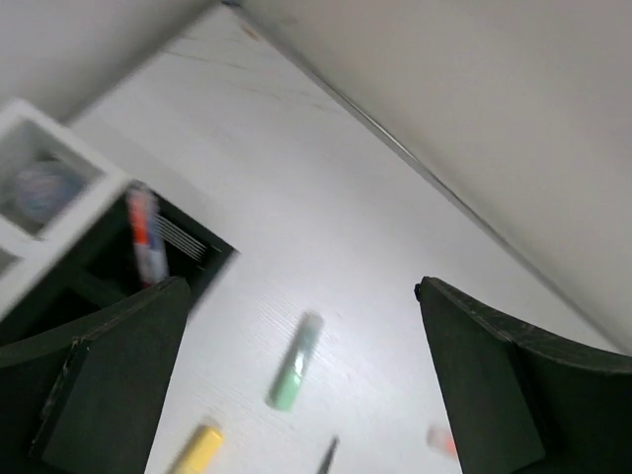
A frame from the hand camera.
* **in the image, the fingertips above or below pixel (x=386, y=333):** above
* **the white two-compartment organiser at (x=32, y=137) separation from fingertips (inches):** 12.4
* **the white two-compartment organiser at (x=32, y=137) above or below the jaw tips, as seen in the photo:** above
